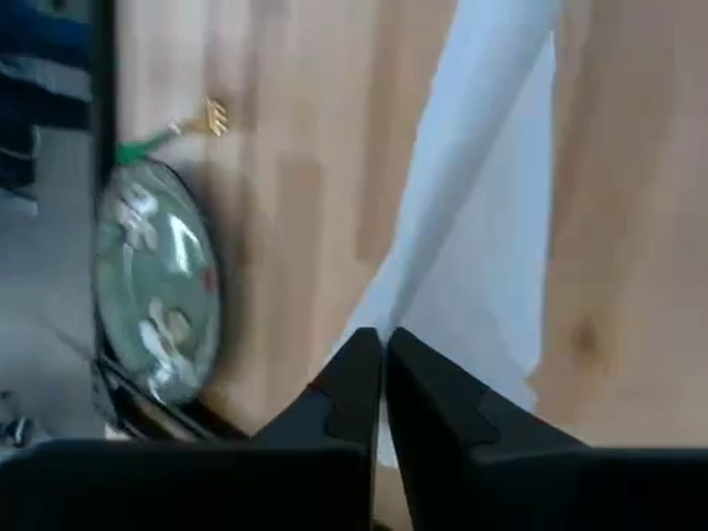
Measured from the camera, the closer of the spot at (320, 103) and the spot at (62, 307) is the spot at (320, 103).
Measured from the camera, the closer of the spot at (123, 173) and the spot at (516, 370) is the spot at (516, 370).
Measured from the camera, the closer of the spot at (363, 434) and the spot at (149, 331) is the spot at (363, 434).
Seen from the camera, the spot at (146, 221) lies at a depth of 16.9 in.
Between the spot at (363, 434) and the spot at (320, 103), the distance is 10.6 in.
